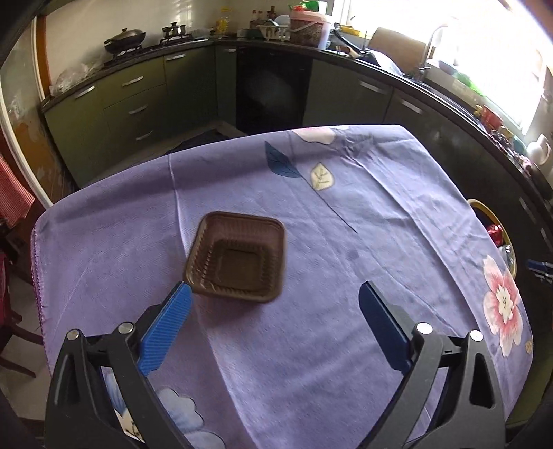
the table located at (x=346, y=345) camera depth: 13.6 centimetres
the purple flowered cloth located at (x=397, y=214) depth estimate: 22.1 centimetres
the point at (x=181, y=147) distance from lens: 144.0 centimetres
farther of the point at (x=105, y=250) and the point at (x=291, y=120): the point at (x=291, y=120)
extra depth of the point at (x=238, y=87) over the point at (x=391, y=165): 91.6 centimetres
